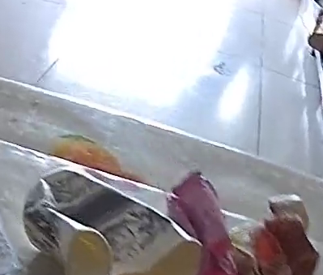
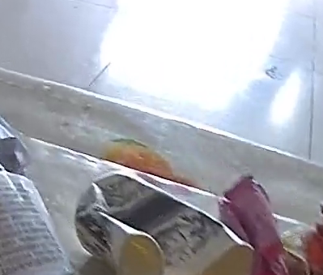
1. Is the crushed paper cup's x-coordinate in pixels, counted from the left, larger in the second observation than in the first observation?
yes
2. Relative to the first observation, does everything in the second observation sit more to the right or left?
right
